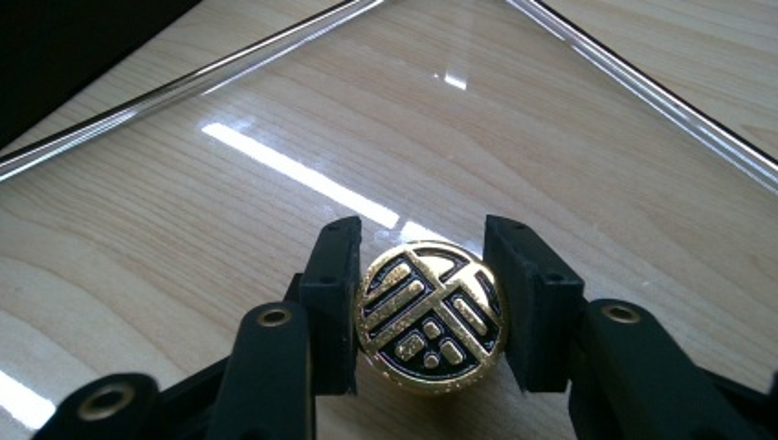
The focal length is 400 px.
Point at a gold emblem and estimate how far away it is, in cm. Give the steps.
Pixel: (430, 319)
Edges: (431, 242), (431, 393)
Span in pixels = 393 - 242 = 151 px
True span ≈ 2.9 cm
Distance from the camera = focal length · true span / span in pixels = 400 · 2.9 / 151 = 7.7 cm
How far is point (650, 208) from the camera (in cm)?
13.0
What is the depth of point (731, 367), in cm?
10.7
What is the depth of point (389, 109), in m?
0.15
